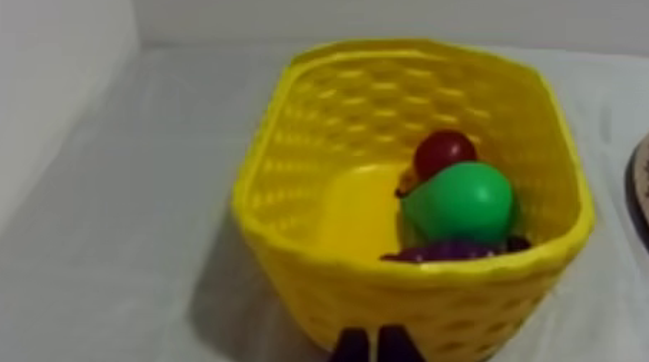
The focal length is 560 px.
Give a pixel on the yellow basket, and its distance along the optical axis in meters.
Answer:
(452, 306), 0.240 meters

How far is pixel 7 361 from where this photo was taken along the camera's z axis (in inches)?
12.72

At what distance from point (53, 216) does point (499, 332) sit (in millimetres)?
370

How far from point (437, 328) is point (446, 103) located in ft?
0.694

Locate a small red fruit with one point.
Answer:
(444,150)

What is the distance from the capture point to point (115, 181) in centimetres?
47.3

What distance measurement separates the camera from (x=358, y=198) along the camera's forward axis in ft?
1.368

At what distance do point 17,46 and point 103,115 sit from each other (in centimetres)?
13.9

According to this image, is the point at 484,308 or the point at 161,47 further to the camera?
the point at 161,47

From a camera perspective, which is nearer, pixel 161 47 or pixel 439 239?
pixel 439 239

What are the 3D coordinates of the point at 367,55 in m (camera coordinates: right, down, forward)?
(0.031, -0.093, 0.402)

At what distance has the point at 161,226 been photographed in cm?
42.1

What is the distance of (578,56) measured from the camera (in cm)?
60.0

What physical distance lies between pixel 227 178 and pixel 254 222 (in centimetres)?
21.3

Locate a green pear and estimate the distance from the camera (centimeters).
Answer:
(454, 202), 33.5 centimeters

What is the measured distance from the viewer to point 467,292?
0.765 feet

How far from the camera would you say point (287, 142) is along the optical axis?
1.184 feet

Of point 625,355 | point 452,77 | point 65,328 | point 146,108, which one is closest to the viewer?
point 625,355

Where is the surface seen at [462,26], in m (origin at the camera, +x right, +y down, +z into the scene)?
(0.160, -0.184, 0.624)

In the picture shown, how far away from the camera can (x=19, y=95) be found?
0.452m
